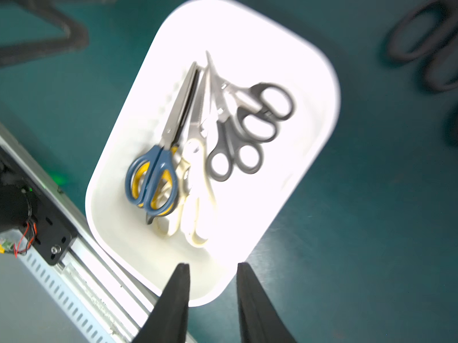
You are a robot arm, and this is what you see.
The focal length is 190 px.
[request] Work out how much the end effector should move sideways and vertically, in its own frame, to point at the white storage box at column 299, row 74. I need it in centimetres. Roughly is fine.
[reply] It's 9cm right and 8cm up in the gripper's frame.
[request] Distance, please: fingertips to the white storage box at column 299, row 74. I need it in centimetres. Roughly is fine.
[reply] The gap is 19cm.
